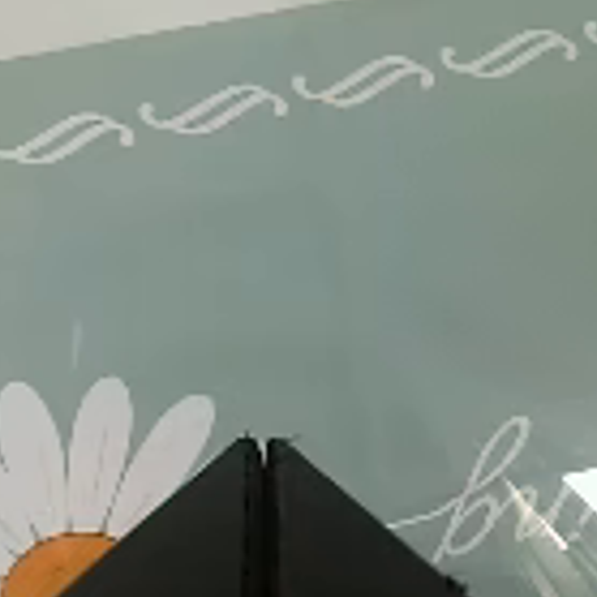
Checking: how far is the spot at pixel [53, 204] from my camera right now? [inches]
Approx. 9.0 in.
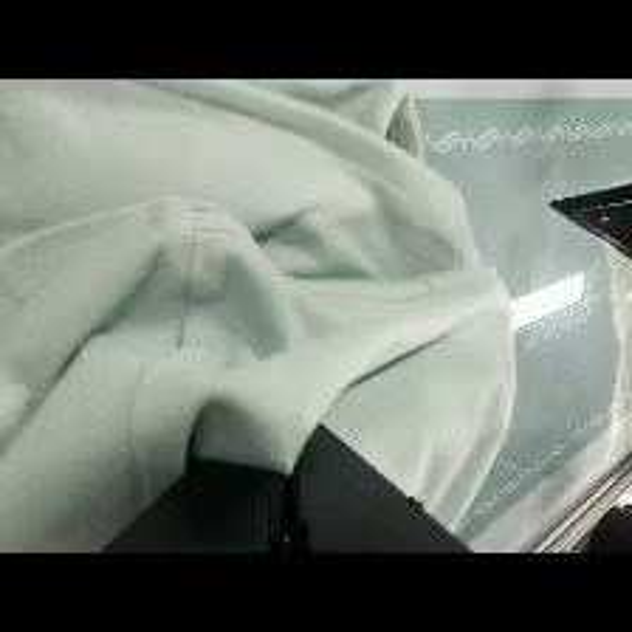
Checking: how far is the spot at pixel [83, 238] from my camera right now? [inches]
Approx. 7.2 in.
